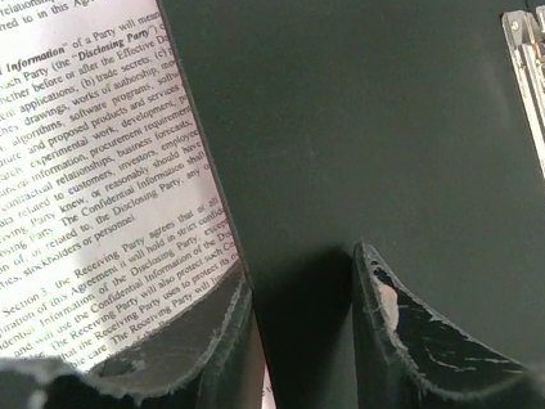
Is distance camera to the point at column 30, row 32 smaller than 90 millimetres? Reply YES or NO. NO
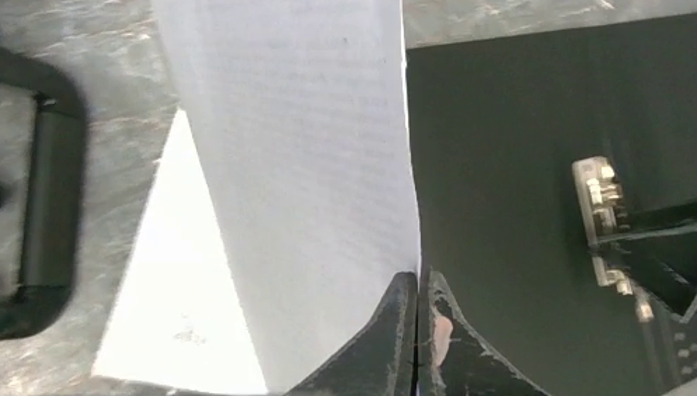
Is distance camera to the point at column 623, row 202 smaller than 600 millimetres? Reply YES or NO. YES
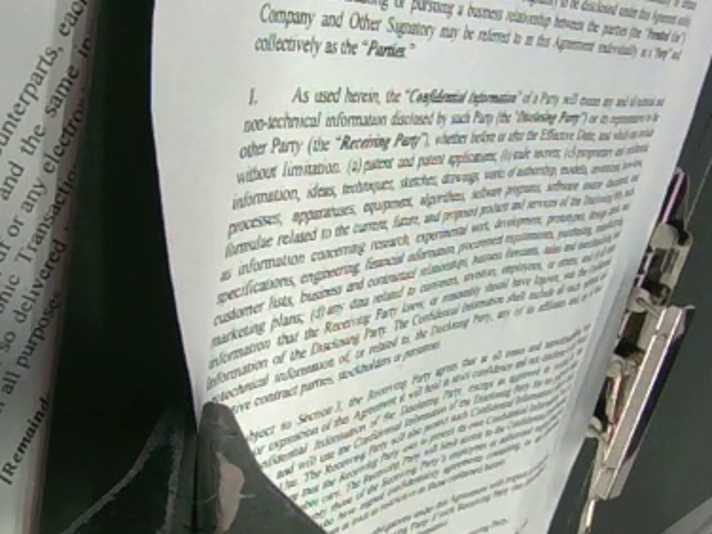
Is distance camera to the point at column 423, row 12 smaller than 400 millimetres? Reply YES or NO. YES
